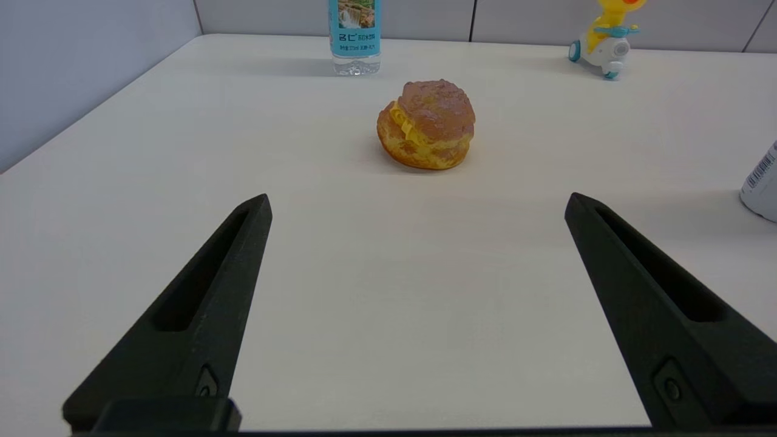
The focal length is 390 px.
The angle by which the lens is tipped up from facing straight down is 50 deg.
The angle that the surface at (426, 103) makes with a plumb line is 60 deg.
